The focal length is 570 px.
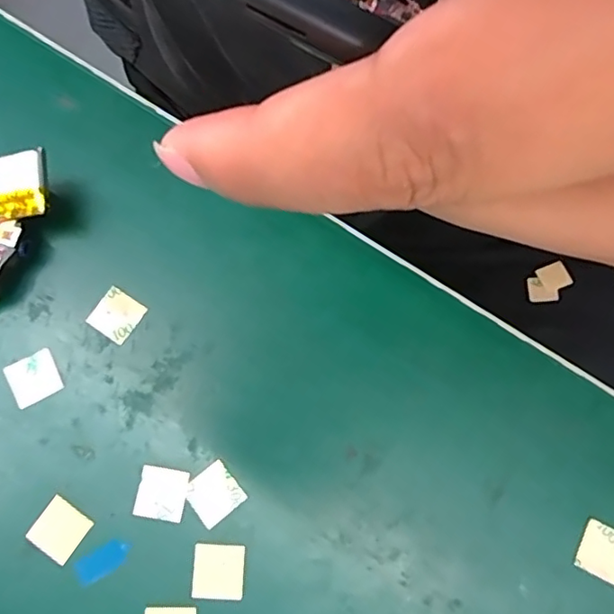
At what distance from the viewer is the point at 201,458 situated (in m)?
0.18

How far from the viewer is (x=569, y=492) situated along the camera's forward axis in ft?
0.59

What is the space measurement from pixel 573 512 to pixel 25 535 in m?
0.17

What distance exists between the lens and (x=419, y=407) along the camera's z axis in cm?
18.6

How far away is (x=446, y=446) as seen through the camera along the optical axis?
0.602 ft

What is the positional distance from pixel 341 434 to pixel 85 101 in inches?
6.08

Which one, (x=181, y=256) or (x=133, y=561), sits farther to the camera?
(x=181, y=256)

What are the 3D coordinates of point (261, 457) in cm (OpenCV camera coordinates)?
(-1.5, 4.9, 18.3)

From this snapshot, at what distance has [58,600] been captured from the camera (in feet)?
0.56

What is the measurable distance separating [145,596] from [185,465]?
0.04 metres

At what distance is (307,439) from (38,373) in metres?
0.09

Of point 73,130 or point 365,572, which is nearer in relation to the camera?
point 365,572

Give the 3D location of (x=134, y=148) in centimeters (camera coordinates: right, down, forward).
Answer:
(-6.4, -5.8, 21.0)

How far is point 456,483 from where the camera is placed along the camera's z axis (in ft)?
0.59

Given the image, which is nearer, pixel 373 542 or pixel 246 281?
pixel 373 542

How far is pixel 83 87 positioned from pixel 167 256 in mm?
75

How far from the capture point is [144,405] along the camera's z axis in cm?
18.7

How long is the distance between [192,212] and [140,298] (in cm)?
3.6

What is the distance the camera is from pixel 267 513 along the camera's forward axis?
0.18 meters

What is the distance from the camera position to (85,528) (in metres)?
0.18

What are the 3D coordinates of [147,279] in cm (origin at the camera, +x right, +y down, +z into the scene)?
(-5.6, -1.0, 19.8)
